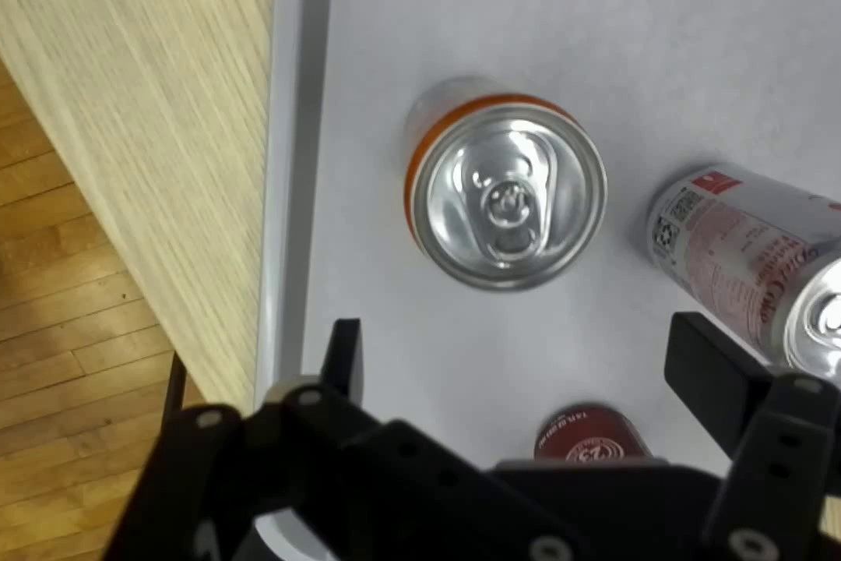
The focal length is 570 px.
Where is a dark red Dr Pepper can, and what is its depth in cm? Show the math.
Pixel: (590, 436)
Edges: (538, 435), (635, 429)
Apparent span = sqrt((635 - 538)^2 + (435 - 429)^2) = 97 px
Real span ≈ 4.8 cm
Depth = focal length * real span / apparent span = 570 * 4.8 / 97 = 28.2 cm
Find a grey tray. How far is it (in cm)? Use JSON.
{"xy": [411, 335], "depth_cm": 28.7}
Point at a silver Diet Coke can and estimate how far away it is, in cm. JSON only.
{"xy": [754, 249], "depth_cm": 18.9}
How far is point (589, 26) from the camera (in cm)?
23.5
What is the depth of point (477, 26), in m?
0.23
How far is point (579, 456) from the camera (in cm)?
26.6
